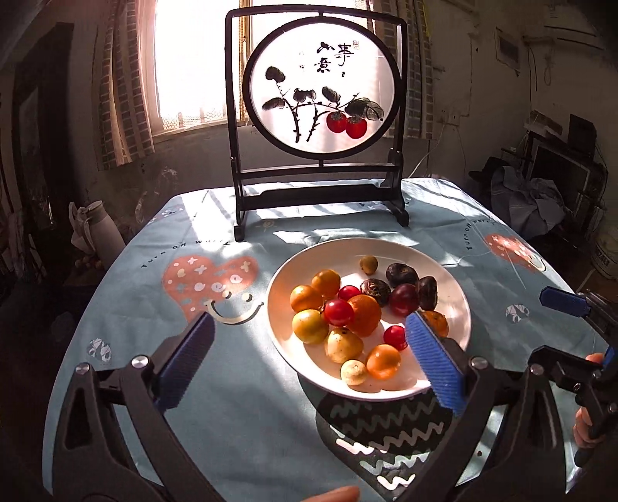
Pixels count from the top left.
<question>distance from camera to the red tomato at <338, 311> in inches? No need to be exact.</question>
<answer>9 in from the camera.</answer>
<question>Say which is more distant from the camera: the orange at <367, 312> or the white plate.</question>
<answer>The white plate, I'd say.</answer>
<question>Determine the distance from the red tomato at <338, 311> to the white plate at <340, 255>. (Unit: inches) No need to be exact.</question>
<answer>Approximately 6 in.</answer>
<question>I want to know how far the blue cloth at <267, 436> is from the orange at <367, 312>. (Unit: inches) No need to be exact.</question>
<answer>About 7 in apart.</answer>
